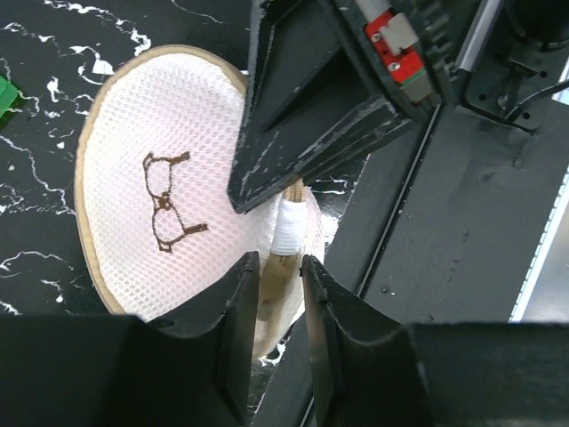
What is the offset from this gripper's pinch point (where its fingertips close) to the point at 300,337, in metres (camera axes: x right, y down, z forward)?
(0.014, 0.084, 0.146)

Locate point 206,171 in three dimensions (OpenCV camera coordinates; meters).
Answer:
(-0.040, -0.023, 0.175)

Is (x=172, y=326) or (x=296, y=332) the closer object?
(x=172, y=326)

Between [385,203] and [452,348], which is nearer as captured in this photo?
[452,348]

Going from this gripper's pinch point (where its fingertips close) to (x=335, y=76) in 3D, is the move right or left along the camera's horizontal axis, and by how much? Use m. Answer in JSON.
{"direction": "right", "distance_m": 0.019}

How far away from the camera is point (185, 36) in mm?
314

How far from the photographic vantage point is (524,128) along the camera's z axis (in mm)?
295

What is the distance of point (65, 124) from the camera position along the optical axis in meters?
0.310

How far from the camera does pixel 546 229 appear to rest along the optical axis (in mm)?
292

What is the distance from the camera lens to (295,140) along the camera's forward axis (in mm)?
128

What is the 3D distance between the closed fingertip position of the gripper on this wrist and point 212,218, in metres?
0.047

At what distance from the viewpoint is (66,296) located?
29.9cm

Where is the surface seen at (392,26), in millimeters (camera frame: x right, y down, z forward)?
(28, -51, 92)

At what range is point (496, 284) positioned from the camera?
0.948 ft

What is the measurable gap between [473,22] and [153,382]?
0.383m

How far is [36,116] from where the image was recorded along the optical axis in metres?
0.311

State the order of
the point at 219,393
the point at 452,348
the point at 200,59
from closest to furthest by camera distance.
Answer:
the point at 452,348 → the point at 219,393 → the point at 200,59

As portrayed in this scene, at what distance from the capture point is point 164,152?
189 millimetres

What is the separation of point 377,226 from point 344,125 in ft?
0.677

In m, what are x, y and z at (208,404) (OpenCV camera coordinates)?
(-0.015, 0.037, 0.067)

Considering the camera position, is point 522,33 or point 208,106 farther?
point 522,33

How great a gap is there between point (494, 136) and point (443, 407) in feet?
1.078

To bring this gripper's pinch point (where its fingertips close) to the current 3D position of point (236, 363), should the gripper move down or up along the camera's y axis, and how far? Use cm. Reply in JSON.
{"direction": "down", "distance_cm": 1.9}

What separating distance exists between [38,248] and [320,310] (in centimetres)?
31.3

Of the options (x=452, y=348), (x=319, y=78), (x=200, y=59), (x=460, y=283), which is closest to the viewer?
(x=452, y=348)

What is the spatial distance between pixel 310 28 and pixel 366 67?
0.114 feet

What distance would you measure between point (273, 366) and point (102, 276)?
0.510 ft
